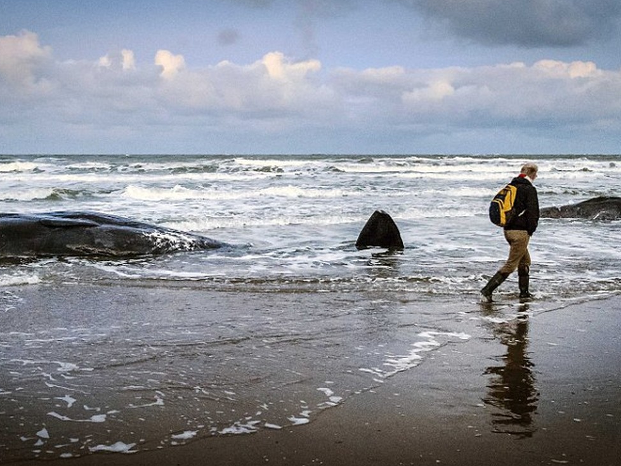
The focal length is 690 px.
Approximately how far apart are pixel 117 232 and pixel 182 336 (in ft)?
18.4

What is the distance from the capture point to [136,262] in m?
9.72

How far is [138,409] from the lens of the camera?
3.88 meters

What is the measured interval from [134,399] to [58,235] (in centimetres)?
704

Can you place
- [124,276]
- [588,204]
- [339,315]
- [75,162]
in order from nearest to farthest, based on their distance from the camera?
1. [339,315]
2. [124,276]
3. [588,204]
4. [75,162]

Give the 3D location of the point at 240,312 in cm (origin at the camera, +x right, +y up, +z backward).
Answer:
(-66, -76, -650)

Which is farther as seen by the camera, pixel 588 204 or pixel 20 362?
pixel 588 204

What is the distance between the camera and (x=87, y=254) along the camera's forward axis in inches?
401

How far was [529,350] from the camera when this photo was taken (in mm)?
5330

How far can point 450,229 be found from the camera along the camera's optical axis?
564 inches

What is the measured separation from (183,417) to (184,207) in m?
16.3

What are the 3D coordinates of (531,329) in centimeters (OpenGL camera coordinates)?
(193, -84, -604)

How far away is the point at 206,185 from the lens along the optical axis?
29.4m

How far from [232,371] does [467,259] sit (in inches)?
251

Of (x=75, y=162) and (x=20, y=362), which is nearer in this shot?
(x=20, y=362)

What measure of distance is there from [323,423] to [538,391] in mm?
1471

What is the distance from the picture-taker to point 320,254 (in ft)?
34.9

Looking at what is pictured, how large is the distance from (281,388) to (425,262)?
5.98 m

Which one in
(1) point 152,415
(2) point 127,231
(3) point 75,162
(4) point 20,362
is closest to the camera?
(1) point 152,415

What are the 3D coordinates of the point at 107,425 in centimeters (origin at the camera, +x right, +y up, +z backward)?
(-109, -103, -364)

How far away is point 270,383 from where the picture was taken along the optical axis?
440cm

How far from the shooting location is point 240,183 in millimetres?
31750

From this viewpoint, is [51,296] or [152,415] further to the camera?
[51,296]
